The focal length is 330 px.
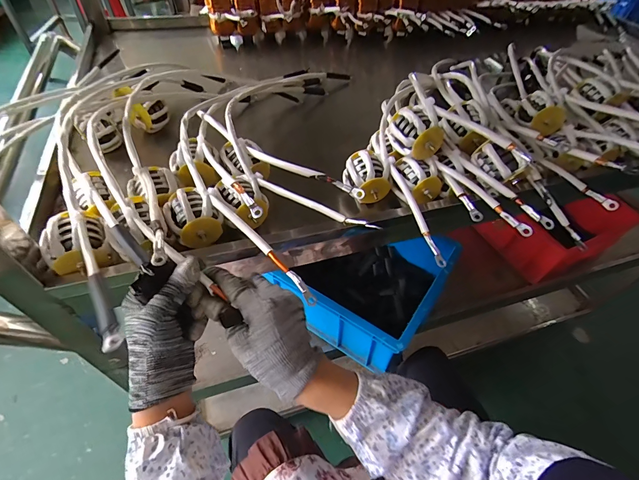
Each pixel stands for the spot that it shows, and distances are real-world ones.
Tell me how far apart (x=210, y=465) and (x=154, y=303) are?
5.69 inches

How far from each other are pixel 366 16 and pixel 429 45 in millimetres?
168

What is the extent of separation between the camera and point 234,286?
0.307 meters

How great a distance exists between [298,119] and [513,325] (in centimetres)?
117.0

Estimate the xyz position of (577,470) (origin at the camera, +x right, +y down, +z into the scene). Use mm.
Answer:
(206, 184, 264)

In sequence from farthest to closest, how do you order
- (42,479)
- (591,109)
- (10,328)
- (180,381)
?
1. (42,479)
2. (591,109)
3. (10,328)
4. (180,381)

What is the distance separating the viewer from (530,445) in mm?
292

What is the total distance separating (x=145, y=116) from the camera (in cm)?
50.0

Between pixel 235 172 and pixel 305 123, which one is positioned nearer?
pixel 235 172

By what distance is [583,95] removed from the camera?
0.485 m

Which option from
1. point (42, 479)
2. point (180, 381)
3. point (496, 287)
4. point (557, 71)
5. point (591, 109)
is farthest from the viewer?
point (42, 479)

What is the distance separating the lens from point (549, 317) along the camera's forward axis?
1302 mm

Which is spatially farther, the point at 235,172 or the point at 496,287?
the point at 496,287

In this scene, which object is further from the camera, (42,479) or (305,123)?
(42,479)

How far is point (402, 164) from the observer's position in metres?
0.433

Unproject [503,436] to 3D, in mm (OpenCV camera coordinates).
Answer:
(169, 181, 305)

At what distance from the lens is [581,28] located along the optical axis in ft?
2.638

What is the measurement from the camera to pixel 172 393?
0.285m

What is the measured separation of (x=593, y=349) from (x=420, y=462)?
1.580 m

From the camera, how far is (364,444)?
29.6 cm

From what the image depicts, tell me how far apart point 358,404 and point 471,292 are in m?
0.674

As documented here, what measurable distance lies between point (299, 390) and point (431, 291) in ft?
1.324

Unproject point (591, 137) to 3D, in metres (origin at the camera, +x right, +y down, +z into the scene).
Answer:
(0.378, -0.142, 0.461)
